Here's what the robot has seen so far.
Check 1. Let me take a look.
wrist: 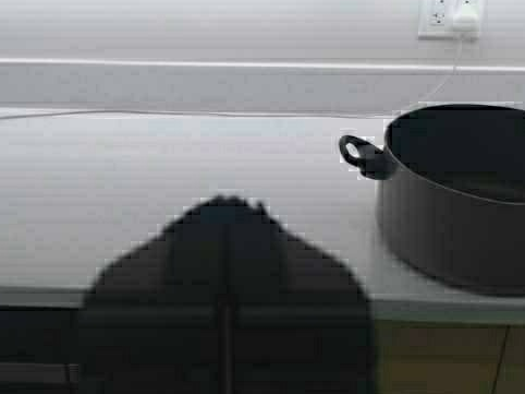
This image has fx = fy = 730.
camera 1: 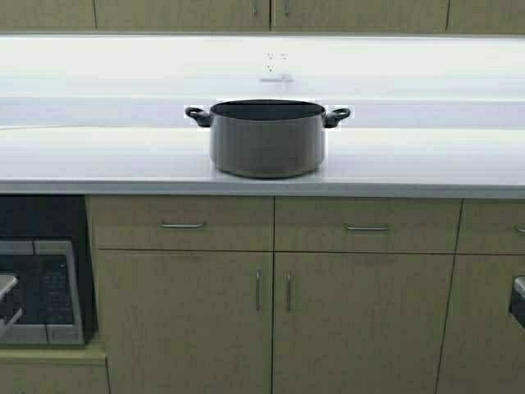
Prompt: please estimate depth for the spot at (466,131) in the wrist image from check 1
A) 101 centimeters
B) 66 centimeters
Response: A

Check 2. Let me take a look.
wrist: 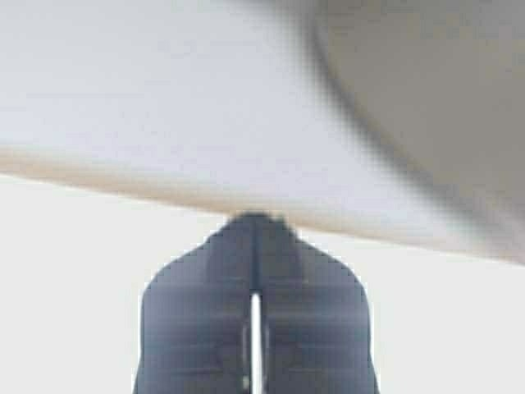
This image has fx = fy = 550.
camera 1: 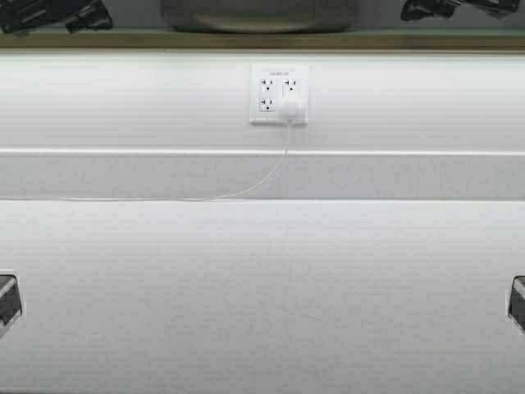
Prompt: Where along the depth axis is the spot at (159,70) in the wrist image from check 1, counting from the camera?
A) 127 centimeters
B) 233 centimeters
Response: A

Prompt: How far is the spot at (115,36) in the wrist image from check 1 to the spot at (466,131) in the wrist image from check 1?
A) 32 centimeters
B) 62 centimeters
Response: B

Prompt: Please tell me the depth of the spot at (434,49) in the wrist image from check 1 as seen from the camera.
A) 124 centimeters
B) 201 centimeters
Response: A

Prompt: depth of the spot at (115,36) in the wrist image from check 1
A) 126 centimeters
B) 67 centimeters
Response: A

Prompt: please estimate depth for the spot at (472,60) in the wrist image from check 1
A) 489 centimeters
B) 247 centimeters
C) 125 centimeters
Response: C

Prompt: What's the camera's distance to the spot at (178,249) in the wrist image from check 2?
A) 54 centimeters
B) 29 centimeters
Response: A

